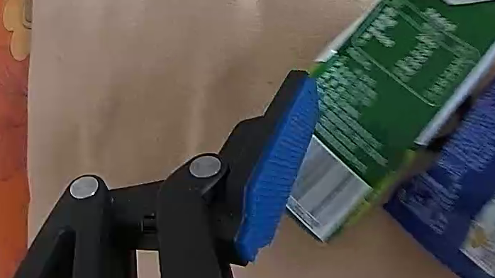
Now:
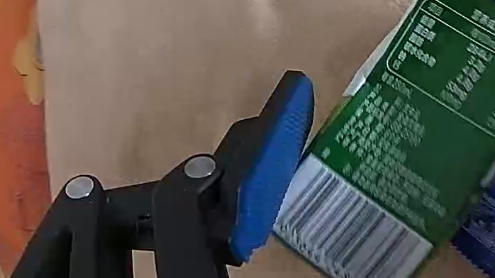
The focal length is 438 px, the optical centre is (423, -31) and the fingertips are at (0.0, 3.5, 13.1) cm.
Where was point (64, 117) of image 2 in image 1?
[48, 75]
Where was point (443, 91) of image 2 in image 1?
[394, 67]
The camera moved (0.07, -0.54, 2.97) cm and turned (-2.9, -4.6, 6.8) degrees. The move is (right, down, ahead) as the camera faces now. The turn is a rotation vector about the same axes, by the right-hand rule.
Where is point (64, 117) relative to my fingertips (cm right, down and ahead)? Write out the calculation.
Match in image 1: (48, 75)
Lens distortion: large, but it has little effect on this depth
With the camera's turn undone = (48, 75) rotated by (2.9, 4.6, -6.8) degrees = (122, 85)
Shift in x = 122 - 64 = 58 px
Pixels from centre = 122 - 423 = -301 px
Depth = (focal length · move right - pixels from centre · move ahead) / shift = (438 · 0.07 - (-301) · 2.97) / 58 = (30.66 - (-893.97)) / 58 = 924.63 / 58 = 15.9 cm
Right of the camera ≈ -18.5 cm
Down from the camera ≈ 7.6 cm
From the fingertips = (right, down, depth) - fingertips = (-18.5, 7.6, 15.9) - (0.0, 3.5, 13.1) = (-18.5, 4.1, 2.8) cm
Between the fingers? no
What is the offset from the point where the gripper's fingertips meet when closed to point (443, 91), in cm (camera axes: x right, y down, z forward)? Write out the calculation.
Match in image 1: (394, 67)
Lens distortion: small
With the camera's turn undone = (394, 67) rotated by (2.9, 4.6, -6.8) degrees = (440, 45)
Shift in y = 45 - 91 = -46 px
Pixels from centre = 45 - (-31) = 76 px
Depth = (focal length · move down - pixels from centre · move ahead) / shift = (438 · (-0.54) - 76 · 2.97) / (-46) = (-236.52 - 225.72) / (-46) = -462.24 / (-46) = 10.0 cm
Right of the camera = (x - centre x) · depth / focal length = (443 - 423) · 10.0 / 438 = 0.5 cm
Down from the camera = (y - centre y) · depth / focal length = (91 - (-31)) · 10.0 / 438 = 2.8 cm
From the fingertips = (right, down, depth) - fingertips = (0.5, 2.8, 10.0) - (0.0, 3.5, 13.1) = (0.5, -0.7, -3.1) cm
Between the fingers? maybe
